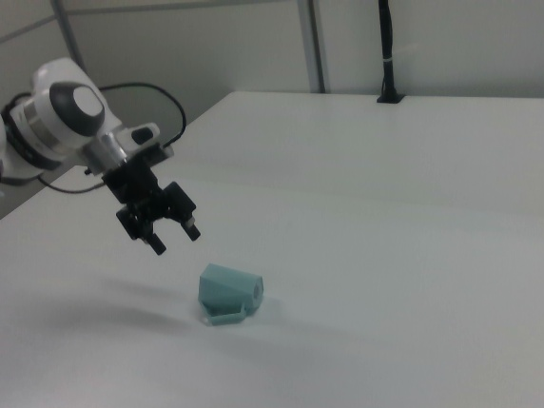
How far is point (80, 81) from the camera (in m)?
0.90
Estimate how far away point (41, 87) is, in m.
0.84
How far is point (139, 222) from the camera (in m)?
1.00
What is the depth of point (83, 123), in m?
0.83
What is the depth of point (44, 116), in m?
0.81
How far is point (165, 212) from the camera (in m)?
0.97
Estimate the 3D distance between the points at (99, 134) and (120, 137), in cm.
3.2
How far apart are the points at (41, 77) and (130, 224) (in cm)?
28.4
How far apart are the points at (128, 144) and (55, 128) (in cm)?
13.8
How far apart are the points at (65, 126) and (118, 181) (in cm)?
14.9
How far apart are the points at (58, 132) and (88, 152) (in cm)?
10.5
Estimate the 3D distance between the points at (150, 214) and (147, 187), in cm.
5.4
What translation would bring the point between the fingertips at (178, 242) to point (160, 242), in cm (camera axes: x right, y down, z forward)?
-3.8, 0.1, 2.3
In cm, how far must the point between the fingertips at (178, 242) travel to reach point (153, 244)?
4.7
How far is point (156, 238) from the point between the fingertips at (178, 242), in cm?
4.8
